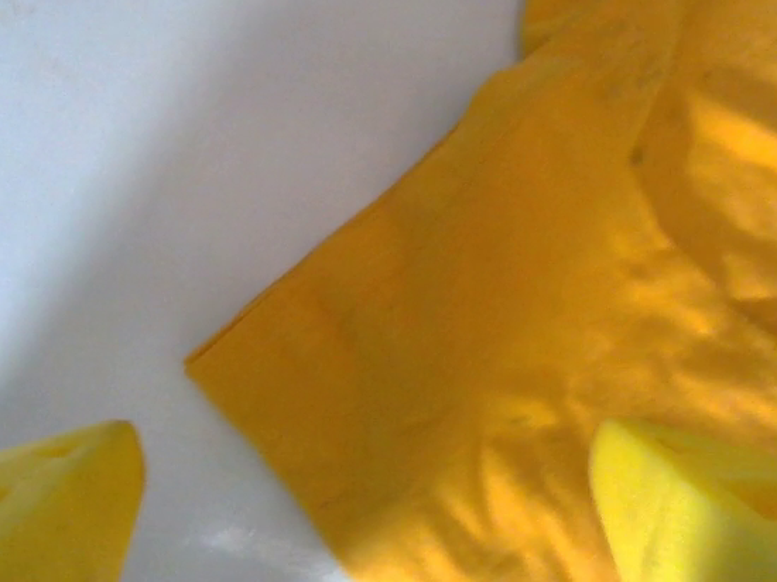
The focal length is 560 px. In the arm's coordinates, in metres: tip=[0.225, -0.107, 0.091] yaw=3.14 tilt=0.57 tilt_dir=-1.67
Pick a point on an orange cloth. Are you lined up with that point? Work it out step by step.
Orange cloth: pixel (589, 257)
Where the gripper would land: (351, 387)
Error right in the picture ~ 0.074 m
Error up in the picture ~ 0.038 m
Picture right, in the arm's axes = (cos(yaw), sin(yaw)) = (cos(3.14), sin(3.14)) = (-1.000, 0.002)
Picture up, in the arm's axes = (-sin(yaw), cos(yaw)) = (-0.002, -1.000)
Move = error right * picture right + error up * picture up = 0.074 * (-1.000, 0.002) + 0.038 * (-0.002, -1.000) = (-0.074, -0.038) m
Goal = tip + move = (0.225, -0.107) + (-0.074, -0.038) = (0.151, -0.145) m
Length of the move = sqrt((-0.074)**2 + (-0.038)**2) = 0.083 m
Lined up (within 0.02 m)? 0.083 >= 0.02, so no
